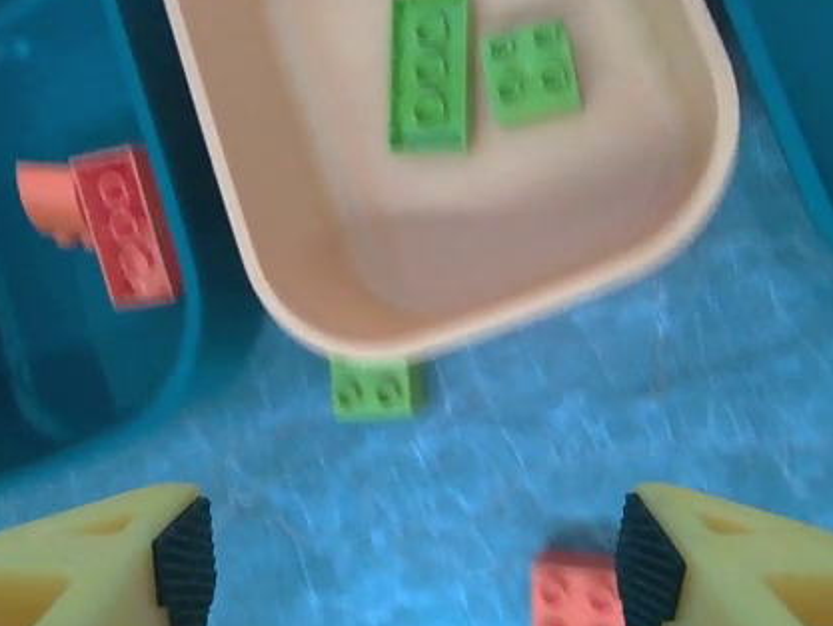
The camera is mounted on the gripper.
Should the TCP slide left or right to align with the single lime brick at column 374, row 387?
left
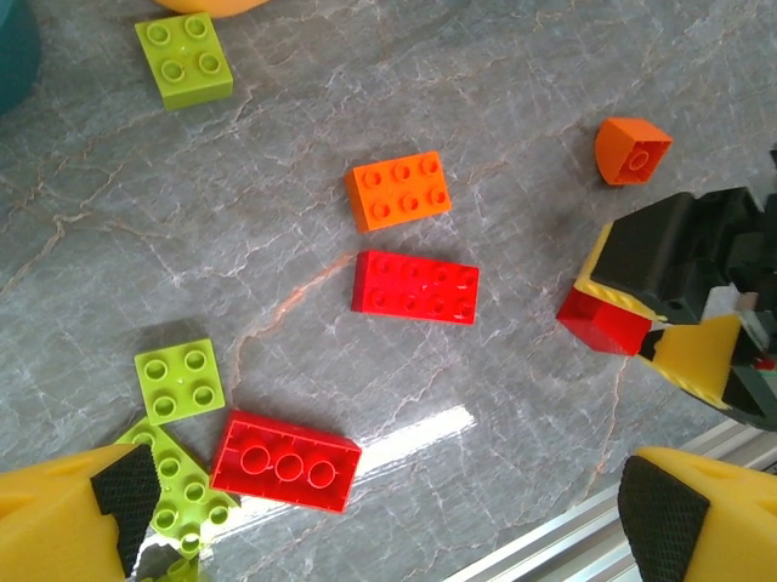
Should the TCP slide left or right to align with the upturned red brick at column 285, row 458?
left
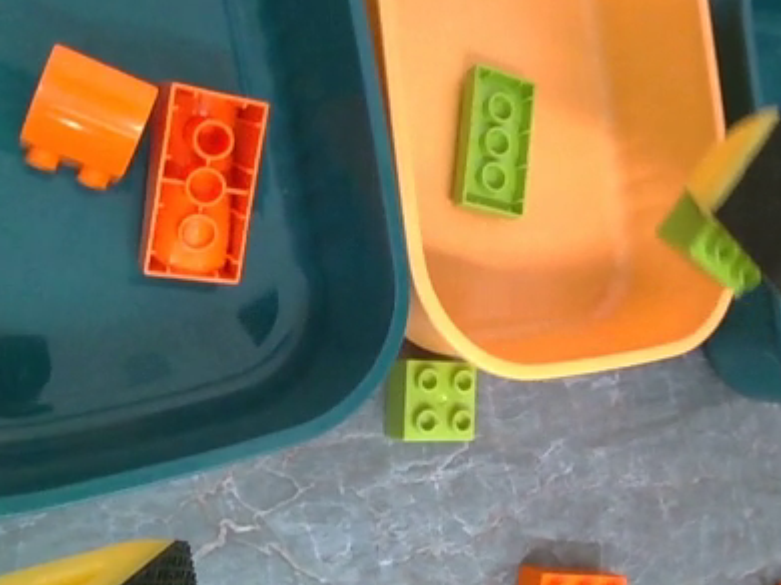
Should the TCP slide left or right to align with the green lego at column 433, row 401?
left
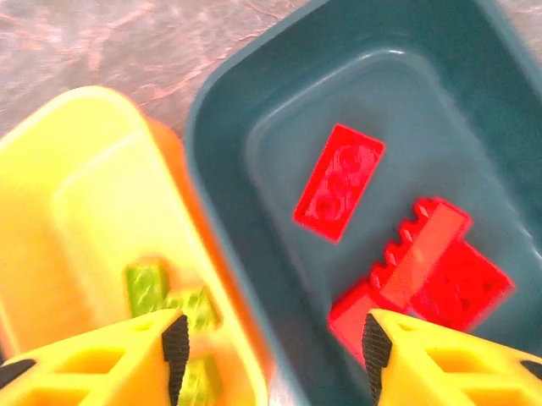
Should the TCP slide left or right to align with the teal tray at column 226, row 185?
left
